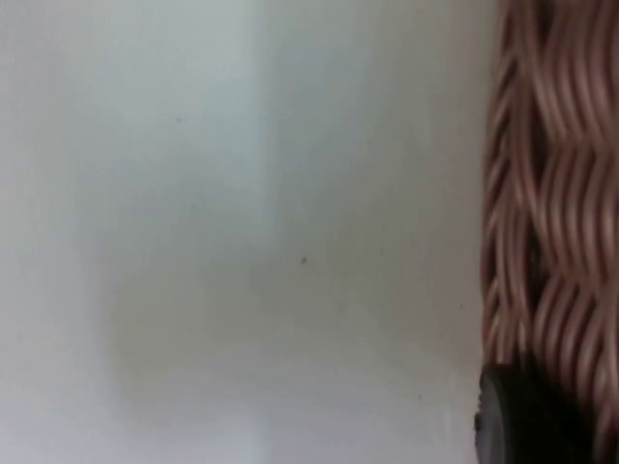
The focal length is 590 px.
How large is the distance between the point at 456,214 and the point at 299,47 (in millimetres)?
55

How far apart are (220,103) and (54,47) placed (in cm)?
3.2

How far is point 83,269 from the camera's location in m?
0.117

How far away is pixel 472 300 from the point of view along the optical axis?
150mm

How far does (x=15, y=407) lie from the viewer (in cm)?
11.6

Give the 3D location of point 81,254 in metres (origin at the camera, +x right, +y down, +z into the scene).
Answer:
(-0.045, 0.002, 0.117)

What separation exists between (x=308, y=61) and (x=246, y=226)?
3.8 centimetres

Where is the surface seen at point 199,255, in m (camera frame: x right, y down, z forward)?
(-0.024, 0.003, 0.125)

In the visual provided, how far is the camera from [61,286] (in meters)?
0.116

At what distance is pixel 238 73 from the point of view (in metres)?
0.122

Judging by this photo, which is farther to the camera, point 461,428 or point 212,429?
point 461,428

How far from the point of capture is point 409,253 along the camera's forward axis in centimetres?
14.3

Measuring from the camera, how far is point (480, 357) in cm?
15.3

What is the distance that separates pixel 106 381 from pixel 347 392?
0.055 m

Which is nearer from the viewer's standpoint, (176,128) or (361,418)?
(176,128)

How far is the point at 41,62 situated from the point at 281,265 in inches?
2.42

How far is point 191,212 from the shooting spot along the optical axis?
0.123 m

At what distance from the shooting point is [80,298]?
11.8 cm

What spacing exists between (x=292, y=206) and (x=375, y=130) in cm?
2.6

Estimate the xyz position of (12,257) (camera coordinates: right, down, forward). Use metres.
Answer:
(-0.056, 0.003, 0.112)

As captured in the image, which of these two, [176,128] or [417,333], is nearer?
[176,128]
